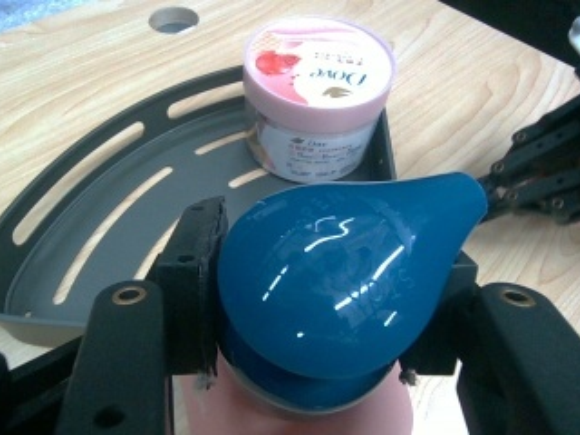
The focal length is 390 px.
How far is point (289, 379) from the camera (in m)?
0.078
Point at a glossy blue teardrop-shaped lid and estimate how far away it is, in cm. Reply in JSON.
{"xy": [341, 249], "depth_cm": 7.4}
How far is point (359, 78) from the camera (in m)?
0.236
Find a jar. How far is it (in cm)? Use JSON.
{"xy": [319, 66], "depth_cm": 24.1}
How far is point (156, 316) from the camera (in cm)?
6.7
